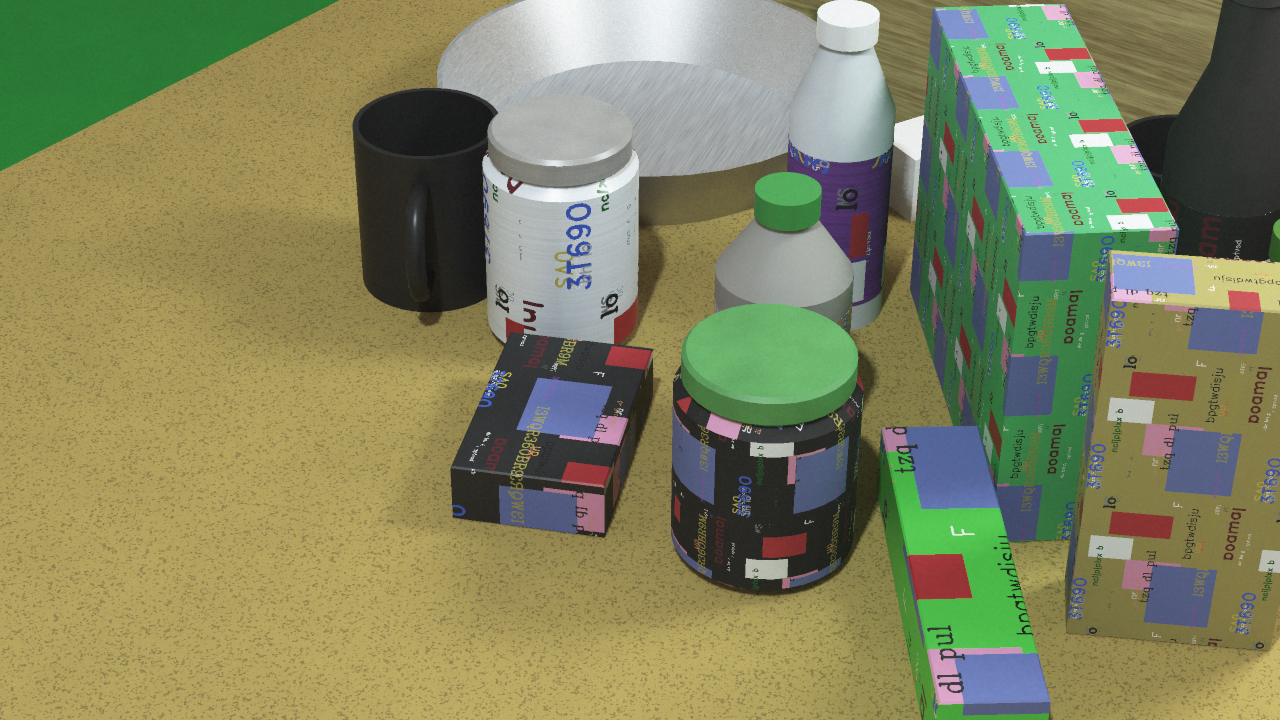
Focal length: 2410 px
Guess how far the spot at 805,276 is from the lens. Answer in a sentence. I'd say 108.0cm.
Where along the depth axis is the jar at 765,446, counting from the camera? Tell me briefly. Around 101.6cm.
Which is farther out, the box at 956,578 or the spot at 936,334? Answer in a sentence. I think the spot at 936,334.
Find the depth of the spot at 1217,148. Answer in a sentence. The camera is 110.0cm from the spot at 1217,148.
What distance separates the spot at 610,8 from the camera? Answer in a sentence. I'd say 147.4cm.
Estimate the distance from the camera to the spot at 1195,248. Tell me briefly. 112.7cm.
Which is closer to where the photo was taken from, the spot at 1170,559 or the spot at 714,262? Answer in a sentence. I'd say the spot at 1170,559.
